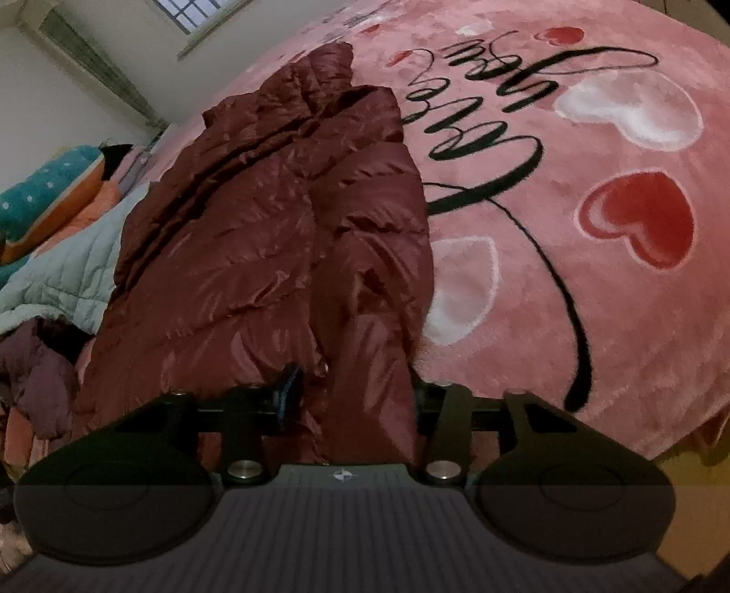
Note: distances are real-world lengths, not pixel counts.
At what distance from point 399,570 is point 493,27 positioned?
440mm

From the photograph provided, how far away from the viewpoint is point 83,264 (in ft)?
1.560

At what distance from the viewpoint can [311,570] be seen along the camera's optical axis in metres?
0.037

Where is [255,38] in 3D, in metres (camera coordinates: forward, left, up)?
(1.765, 0.727, 1.787)

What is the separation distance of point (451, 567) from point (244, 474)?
0.041 metres

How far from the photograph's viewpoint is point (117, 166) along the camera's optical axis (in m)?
1.256

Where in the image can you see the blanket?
(593, 297)

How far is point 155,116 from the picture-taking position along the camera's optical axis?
1.968 meters

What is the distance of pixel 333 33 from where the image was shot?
1.861ft

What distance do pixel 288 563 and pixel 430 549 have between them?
2.2cm

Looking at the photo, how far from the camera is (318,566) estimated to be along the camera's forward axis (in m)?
0.038

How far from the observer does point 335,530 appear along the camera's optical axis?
0.148 feet

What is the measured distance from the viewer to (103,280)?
50.2 cm

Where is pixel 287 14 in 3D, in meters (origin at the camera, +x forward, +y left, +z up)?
(1.663, 0.497, 1.910)
